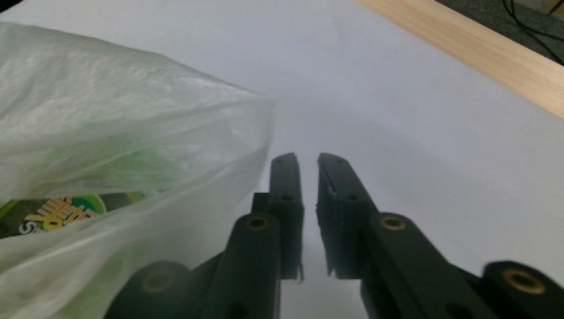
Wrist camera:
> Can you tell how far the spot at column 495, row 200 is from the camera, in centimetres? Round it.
It's about 19 cm away.
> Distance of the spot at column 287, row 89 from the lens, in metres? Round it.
The camera is 0.23 m from the spot at column 287, row 89.
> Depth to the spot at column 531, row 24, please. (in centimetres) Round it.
Roughly 111 cm from the viewpoint.
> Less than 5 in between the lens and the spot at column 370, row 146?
no
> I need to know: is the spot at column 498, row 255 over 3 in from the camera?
yes
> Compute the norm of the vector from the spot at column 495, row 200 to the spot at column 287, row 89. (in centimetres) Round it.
Approximately 17 cm.
